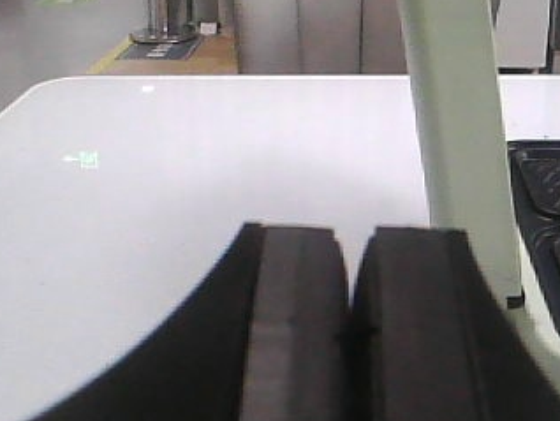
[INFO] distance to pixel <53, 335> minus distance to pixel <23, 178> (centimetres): -20.1
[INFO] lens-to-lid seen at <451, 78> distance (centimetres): 31.1
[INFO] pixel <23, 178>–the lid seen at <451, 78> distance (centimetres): 47.1
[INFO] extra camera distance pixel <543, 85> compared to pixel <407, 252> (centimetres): 76.3
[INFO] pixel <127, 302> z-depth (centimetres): 52.7
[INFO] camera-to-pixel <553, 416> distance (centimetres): 8.1
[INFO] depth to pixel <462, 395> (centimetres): 8.3
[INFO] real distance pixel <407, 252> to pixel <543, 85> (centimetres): 81.6
